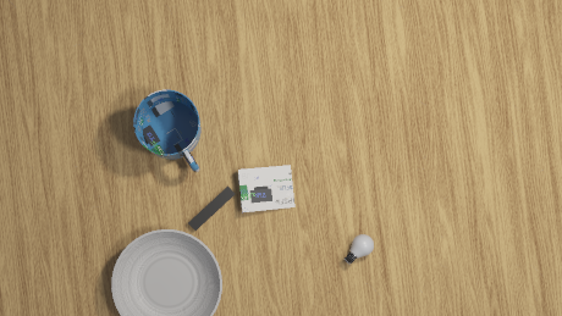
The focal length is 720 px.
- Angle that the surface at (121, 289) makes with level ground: 55 degrees
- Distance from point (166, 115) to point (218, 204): 13.9 cm
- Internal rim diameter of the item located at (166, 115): 7.9 cm
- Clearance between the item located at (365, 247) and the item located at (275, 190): 8.8 cm
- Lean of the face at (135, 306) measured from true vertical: 44 degrees
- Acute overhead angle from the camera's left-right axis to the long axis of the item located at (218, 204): 43 degrees
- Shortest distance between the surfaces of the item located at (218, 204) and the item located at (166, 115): 4.6 cm
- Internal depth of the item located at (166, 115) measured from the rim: 7.9 cm
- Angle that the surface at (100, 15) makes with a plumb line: 90 degrees
